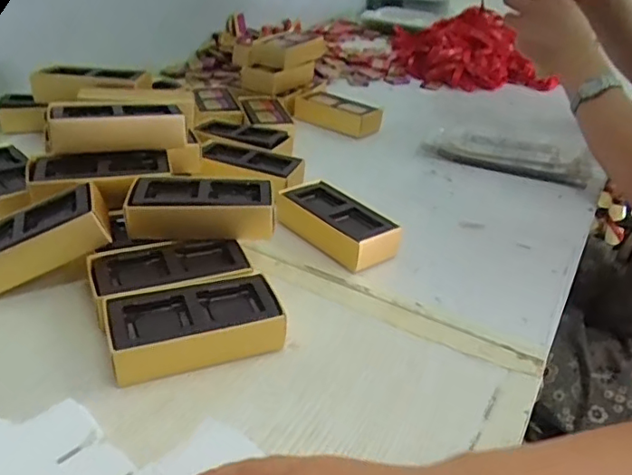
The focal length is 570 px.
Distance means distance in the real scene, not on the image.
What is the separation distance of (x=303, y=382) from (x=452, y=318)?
0.14 metres

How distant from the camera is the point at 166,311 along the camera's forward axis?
15.58 inches

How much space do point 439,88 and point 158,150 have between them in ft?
2.12

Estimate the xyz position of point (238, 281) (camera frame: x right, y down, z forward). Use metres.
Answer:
(-0.057, 0.032, 0.424)

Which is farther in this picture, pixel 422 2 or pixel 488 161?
pixel 422 2

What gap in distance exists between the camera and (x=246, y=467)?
0.778 ft

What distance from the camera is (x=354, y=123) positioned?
787 millimetres

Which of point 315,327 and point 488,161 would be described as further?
point 488,161

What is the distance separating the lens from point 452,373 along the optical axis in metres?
0.40

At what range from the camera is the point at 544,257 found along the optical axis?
0.55m

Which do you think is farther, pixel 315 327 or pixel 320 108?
pixel 320 108

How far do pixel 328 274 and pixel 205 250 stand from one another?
0.353 feet

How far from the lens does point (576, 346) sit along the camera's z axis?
2.408ft

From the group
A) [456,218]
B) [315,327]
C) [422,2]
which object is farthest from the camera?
[422,2]

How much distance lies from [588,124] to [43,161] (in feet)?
1.88

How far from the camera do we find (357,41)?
1.37 m

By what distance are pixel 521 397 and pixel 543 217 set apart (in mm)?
292

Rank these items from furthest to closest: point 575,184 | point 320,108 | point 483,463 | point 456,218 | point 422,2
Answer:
1. point 422,2
2. point 320,108
3. point 575,184
4. point 456,218
5. point 483,463

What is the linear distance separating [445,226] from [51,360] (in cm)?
38.5

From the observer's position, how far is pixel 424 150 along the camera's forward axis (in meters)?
0.73

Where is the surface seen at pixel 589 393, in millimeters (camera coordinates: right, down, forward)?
(339, 193, 709)

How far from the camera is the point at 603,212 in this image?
130.4cm

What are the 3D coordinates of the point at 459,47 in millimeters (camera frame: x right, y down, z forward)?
(274, -362, 1093)
